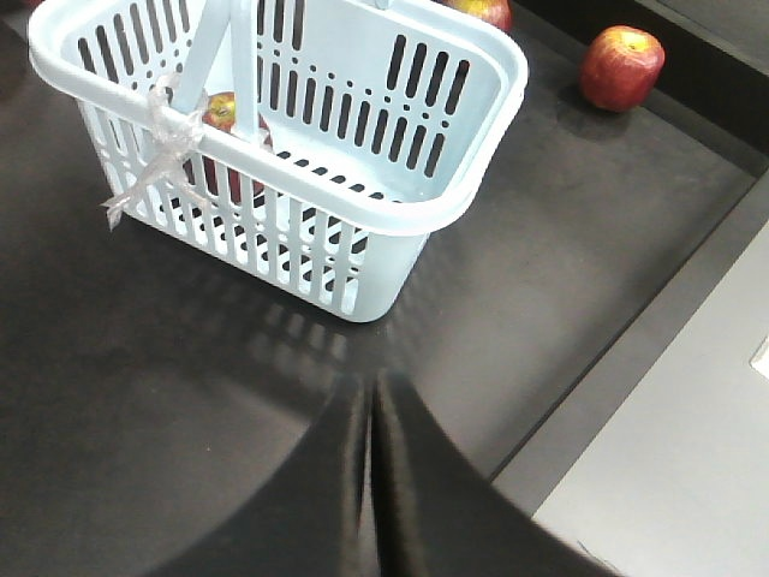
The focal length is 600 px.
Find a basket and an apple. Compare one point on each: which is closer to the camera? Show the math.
Basket: at (388, 125), depth ~ 47.0 cm
Apple: at (623, 60), depth ~ 57.3 cm
Depths: 47.0 < 57.3
Answer: basket
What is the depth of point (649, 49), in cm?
57.4
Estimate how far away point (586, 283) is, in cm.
47.7
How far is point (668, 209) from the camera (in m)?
0.54
